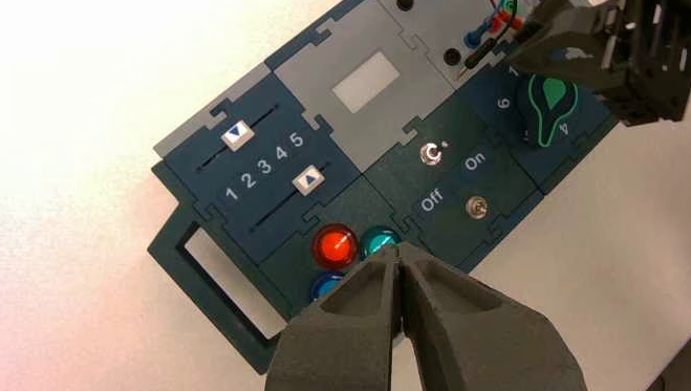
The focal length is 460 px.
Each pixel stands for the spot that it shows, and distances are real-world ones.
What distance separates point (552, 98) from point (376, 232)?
168 mm

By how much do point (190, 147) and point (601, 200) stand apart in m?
0.39

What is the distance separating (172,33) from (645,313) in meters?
0.54

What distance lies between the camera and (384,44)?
13.60 inches

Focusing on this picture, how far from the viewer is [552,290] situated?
0.44 meters

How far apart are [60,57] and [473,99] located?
0.35m

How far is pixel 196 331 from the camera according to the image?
1.300ft

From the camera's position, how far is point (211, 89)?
0.41 m

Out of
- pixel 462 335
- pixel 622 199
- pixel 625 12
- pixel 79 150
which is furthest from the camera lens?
pixel 622 199

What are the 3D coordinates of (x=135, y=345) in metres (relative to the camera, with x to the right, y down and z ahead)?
(-0.174, 0.125, 0.389)

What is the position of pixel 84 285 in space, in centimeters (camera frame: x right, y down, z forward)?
(-21.6, 7.5, 38.7)

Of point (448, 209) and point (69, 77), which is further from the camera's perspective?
point (69, 77)

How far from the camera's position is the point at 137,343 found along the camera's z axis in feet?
1.28

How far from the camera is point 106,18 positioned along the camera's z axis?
1.330 ft

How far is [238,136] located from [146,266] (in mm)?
158

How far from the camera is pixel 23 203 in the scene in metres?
0.39

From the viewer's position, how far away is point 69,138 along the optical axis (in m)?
0.39

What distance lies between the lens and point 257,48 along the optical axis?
420 mm

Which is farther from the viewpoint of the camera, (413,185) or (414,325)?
(413,185)

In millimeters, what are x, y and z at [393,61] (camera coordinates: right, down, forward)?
(37, -103, 345)

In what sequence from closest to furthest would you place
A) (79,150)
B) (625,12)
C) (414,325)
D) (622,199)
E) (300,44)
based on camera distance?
(414,325) < (625,12) < (300,44) < (79,150) < (622,199)

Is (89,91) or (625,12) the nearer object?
(625,12)

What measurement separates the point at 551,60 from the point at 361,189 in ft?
0.51
